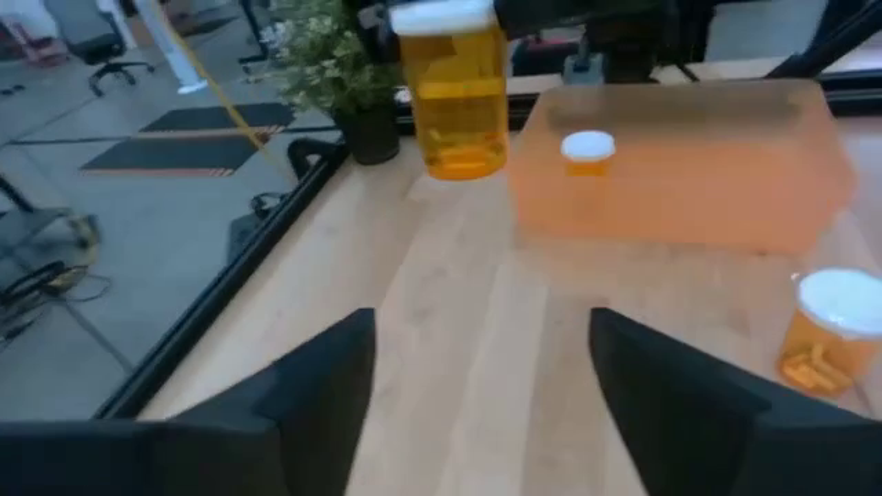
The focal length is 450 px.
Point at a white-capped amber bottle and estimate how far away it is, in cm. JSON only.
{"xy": [448, 32], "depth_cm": 15.7}
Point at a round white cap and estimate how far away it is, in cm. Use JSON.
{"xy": [589, 145], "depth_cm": 39.6}
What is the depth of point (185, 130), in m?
3.248
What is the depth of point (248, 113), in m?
3.246
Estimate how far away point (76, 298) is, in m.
1.940
